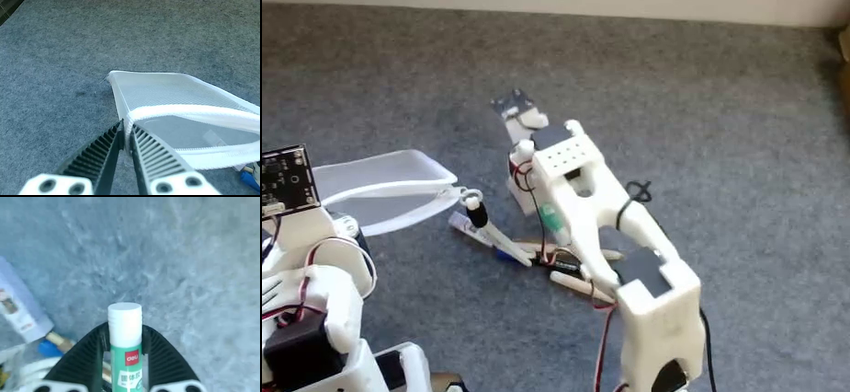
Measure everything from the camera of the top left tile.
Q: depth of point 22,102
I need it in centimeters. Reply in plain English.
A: Estimated at 33.2 centimetres.
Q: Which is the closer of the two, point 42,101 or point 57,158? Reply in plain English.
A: point 57,158
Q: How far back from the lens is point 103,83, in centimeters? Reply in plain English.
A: It's 33.2 centimetres away.
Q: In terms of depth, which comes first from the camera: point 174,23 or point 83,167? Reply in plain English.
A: Point 83,167, I think.
